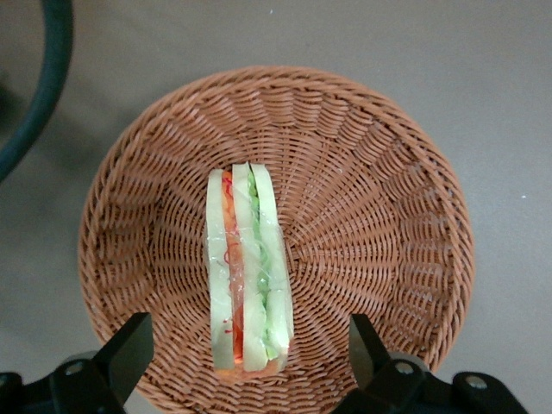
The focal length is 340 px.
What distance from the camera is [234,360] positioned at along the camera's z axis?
7.43 inches

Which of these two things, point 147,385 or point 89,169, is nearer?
point 147,385

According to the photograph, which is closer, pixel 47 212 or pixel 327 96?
pixel 327 96

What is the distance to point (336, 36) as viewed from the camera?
0.907 ft

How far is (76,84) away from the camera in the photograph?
0.940 ft

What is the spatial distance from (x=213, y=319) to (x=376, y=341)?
0.357ft

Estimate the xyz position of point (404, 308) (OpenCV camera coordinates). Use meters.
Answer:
(0.105, 0.081, 0.279)

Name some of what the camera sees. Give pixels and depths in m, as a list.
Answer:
- sandwich (247, 276): 0.208 m
- basket (379, 198): 0.280 m

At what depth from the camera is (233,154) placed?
0.277 m

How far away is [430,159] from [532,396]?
26.0cm

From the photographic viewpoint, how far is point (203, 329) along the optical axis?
0.301 m

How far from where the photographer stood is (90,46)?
28.2 cm

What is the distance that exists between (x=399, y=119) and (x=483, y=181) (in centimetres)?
11.8

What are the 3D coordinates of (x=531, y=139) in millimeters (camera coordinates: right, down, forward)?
(216, -62, 283)

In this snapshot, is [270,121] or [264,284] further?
[270,121]

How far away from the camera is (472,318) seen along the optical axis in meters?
0.305

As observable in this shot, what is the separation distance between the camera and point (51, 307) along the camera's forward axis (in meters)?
0.314

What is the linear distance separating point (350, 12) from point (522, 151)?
0.187 m
